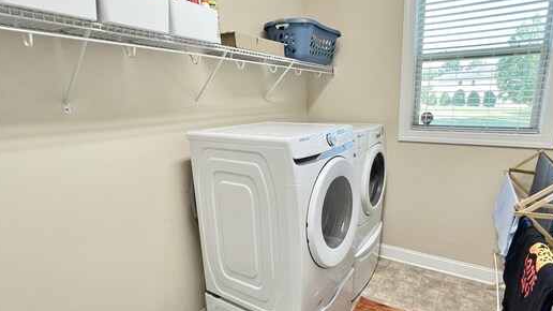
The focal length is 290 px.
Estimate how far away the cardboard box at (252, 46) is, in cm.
155.5
